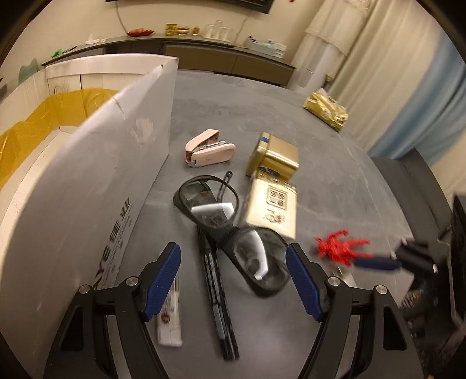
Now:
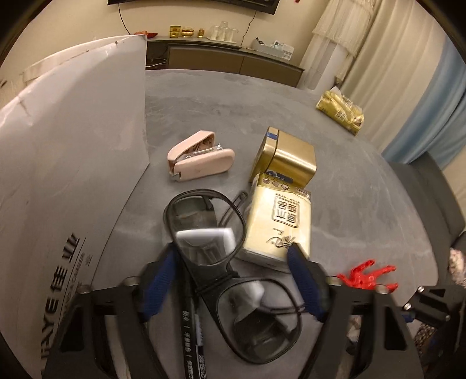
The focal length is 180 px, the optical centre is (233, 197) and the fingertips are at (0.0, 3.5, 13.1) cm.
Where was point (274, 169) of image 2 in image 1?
[265, 165]
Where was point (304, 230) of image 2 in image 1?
[291, 212]
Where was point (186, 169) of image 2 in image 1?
[200, 158]
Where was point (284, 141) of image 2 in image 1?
[274, 144]
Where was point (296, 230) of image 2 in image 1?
[285, 211]
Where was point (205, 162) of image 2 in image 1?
[214, 153]
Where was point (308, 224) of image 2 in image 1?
[294, 208]
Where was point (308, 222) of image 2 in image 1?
[294, 206]
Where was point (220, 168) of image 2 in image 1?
[224, 158]
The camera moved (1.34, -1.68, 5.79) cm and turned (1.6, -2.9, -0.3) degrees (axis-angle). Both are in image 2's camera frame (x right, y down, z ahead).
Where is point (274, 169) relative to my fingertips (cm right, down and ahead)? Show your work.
Match in image 1: (265, 165)
Lens distortion: small
Corrected for the turn = (265, 165) rotated by (-1.6, 2.9, 0.3) degrees = (274, 170)
Shift in y = 170 - 169 = 1 px, too small to triangulate
Depth ≈ 16.6 cm
Right of the camera ≈ 3.9 cm
Down from the camera ≈ -2.7 cm
Offset = (right, down, depth) - fingertips = (3.9, -2.7, 16.6) - (0.0, 3.5, 13.1) = (3.9, -6.2, 3.5) cm
Between the fingers? no
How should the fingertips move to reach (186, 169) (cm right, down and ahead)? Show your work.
Match in image 1: (200, 158)
Lens distortion: small
Corrected for the turn = (200, 158) rotated by (-1.6, 2.9, 0.3) degrees = (210, 163)
Shift in x = 210 - 186 = 24 px
Pixels from centre = 210 - 233 = -23 px
Depth = (focal length × move right - pixels from centre × move ahead) / shift = (180 × 1.34 - (-23) × 5.79) / 24 = (241.2 - (-133.17)) / 24 = 374.37 / 24 = 15.6 cm
Right of the camera = (x - centre x) × depth / focal length = (186 - 233) × 15.6 / 180 = -4.1 cm
Down from the camera = (y - centre y) × depth / focal length = (169 - 197) × 15.6 / 180 = -2.4 cm
Offset = (right, down, depth) - fingertips = (-4.1, -2.4, 15.6) - (0.0, 3.5, 13.1) = (-4.1, -5.9, 2.5) cm
Between the fingers? no
